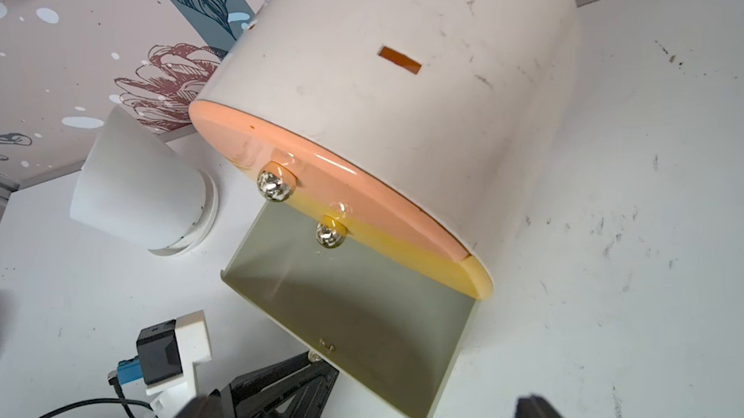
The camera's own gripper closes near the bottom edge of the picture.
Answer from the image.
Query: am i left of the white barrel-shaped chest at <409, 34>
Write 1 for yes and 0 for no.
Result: 1
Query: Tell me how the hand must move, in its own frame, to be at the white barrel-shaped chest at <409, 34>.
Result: right: 0.022 m / up: 0.053 m / forward: 0.160 m
